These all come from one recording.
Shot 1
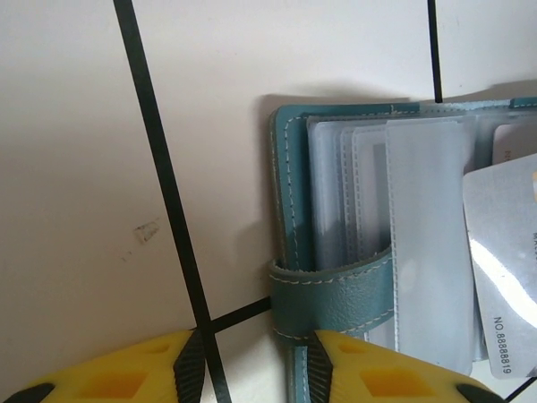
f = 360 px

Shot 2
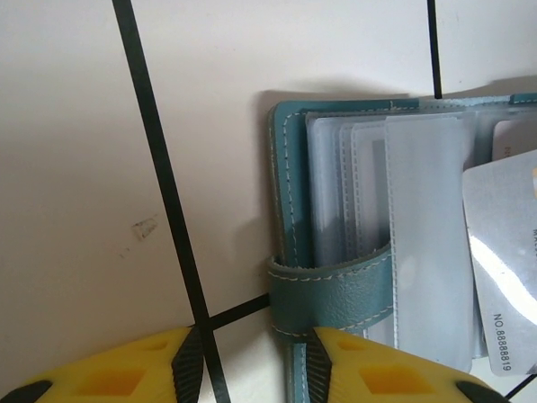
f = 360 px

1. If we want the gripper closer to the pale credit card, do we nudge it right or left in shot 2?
right
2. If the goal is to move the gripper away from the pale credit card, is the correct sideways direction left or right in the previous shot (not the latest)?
left
